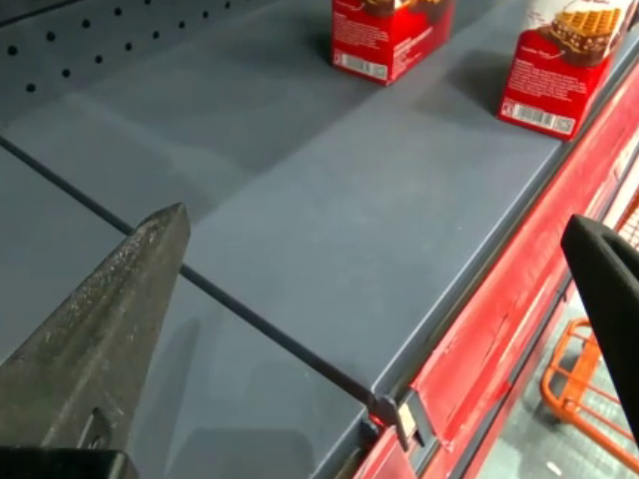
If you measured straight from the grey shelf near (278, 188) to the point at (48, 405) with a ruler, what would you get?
182 mm
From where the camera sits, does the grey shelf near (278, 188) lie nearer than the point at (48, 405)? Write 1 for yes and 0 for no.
0
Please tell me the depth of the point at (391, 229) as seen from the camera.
227 mm
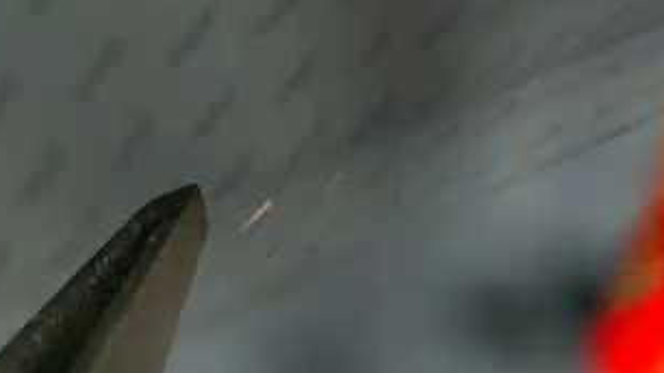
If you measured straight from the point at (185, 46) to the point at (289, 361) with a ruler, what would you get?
112 mm
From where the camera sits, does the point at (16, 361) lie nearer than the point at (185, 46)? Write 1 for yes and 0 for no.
1
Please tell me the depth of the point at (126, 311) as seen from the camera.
96 mm
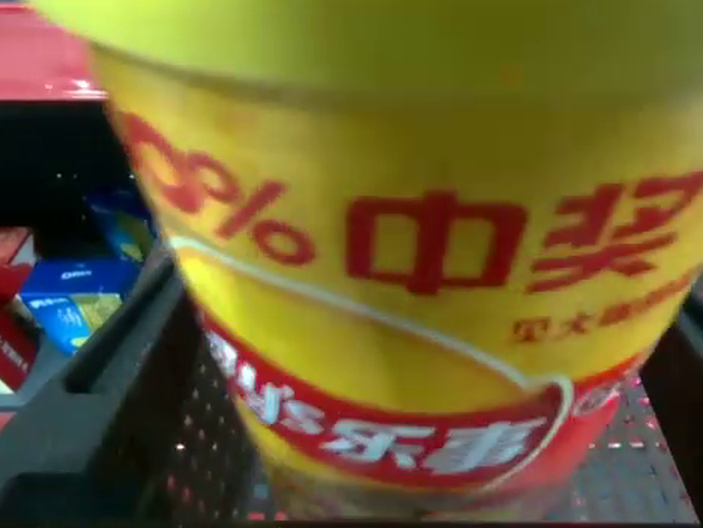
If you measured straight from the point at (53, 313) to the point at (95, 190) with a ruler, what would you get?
173 mm
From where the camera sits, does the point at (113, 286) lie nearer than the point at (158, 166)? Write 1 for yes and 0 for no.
0
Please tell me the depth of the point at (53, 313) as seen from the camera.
507 mm
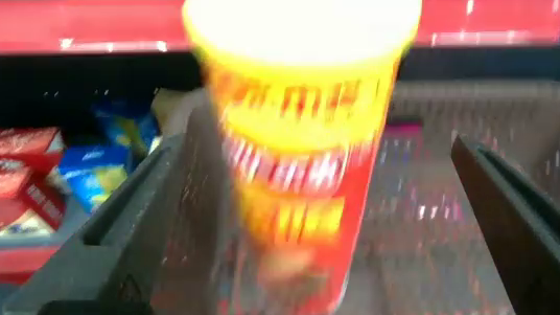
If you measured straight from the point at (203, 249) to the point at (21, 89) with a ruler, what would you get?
578 mm
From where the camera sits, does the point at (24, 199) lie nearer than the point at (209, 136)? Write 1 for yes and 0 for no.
0
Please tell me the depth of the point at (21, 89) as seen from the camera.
637 mm
